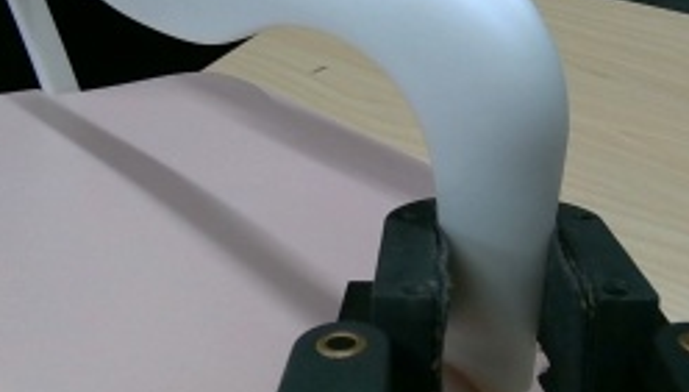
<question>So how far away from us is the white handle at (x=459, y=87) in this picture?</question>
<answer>Approx. 7.4 centimeters.</answer>
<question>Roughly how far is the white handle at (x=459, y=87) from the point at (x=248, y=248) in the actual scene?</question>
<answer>Approx. 10.5 centimeters.</answer>
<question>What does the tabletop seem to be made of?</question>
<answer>Light wood or wood-effect laminate</answer>
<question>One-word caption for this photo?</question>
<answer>Gripping</answer>
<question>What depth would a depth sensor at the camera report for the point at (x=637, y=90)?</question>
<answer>Approx. 43.3 centimeters.</answer>
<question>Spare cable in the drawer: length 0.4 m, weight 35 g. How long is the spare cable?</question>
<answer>The spare cable is 0.4 m long.</answer>
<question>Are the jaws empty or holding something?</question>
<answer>The jaws are holding something.</answer>
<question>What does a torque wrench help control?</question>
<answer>How tightly a fastener is turned</answer>
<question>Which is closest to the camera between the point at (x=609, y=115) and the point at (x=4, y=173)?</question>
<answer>The point at (x=4, y=173).</answer>
